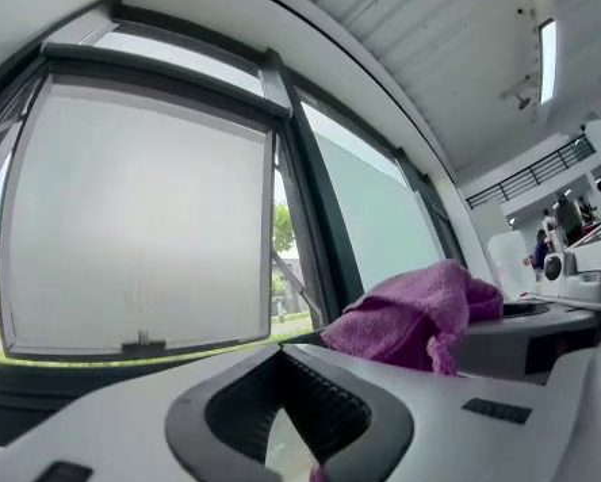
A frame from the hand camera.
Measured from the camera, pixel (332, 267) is 20 inches away.
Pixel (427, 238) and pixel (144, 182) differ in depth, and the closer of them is pixel (144, 182).
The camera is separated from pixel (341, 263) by 20 inches.
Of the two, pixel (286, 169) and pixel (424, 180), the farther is pixel (424, 180).
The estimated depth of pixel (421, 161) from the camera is 91 inches.
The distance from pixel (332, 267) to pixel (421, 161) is 100 inches.
